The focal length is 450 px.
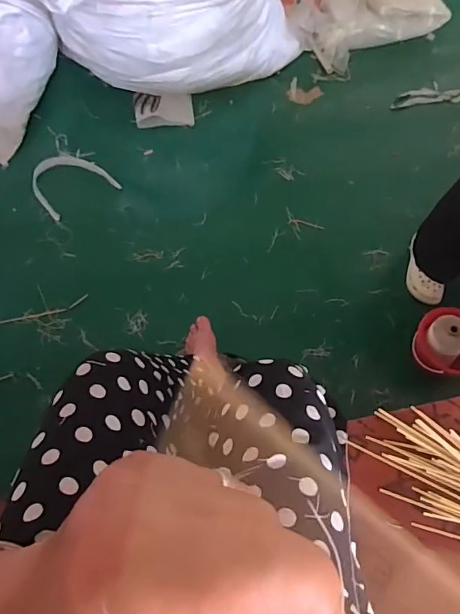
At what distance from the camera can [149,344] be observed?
1355 millimetres

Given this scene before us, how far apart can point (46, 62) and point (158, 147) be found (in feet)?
1.630

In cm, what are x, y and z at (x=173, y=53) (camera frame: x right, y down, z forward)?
(-18.5, -82.3, 147.7)

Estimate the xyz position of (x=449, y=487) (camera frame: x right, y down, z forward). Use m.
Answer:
(0.276, 0.227, 0.572)

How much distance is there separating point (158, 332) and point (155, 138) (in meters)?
0.747

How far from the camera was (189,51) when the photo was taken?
1491mm

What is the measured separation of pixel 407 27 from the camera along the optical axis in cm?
179.9

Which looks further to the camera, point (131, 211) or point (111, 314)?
point (131, 211)

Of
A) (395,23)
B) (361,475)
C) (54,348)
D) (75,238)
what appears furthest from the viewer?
(395,23)

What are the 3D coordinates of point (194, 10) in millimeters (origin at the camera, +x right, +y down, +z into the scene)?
(-108, -894, 1369)

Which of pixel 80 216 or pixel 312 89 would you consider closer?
pixel 80 216

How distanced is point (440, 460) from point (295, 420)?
0.227 meters

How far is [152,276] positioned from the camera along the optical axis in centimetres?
143.0

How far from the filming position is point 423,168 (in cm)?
170.4

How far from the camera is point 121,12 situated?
135.4 cm

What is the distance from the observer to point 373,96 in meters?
1.825

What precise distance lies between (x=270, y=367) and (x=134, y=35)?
1307mm

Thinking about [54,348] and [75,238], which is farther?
[75,238]

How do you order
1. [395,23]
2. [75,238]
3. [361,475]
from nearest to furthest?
[361,475] < [75,238] < [395,23]

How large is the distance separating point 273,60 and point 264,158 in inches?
14.81

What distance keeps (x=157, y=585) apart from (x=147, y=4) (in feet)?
5.120

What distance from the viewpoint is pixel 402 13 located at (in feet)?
5.999

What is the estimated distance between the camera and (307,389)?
0.536m
